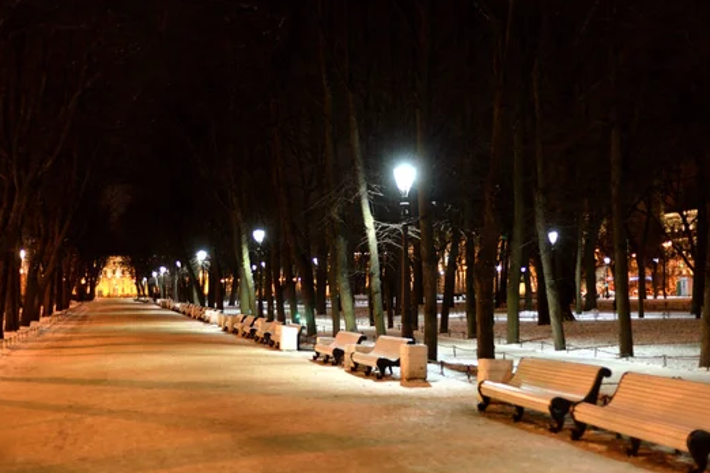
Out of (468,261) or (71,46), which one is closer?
(71,46)

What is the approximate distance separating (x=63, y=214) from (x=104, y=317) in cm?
1343

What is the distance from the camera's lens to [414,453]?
9967 mm

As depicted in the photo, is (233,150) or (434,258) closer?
(434,258)

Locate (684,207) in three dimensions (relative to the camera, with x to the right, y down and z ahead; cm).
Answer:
(1510, -134, 4089)

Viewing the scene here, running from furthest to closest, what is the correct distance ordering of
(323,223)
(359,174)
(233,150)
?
(233,150) > (323,223) > (359,174)

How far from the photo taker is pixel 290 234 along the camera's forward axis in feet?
103

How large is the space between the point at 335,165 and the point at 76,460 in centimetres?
1840

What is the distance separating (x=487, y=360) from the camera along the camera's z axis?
44.5ft

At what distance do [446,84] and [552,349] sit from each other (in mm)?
9330

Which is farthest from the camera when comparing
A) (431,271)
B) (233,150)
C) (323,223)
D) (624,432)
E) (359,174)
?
(233,150)

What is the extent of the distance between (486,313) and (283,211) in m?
14.7

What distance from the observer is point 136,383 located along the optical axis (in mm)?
17376

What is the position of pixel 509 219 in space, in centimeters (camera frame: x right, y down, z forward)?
(706, -78, 4087)

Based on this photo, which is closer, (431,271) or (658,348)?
(431,271)

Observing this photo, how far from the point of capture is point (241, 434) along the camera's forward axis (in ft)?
37.2

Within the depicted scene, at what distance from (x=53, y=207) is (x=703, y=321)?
117 ft

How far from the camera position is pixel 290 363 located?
71.6 feet

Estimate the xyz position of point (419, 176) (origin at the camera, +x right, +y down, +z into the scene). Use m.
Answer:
(1.45, -1.36, 20.08)

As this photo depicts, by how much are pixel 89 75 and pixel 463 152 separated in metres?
12.5

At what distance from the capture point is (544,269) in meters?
26.0

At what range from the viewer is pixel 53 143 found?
31048 millimetres

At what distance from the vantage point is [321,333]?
36.6 m
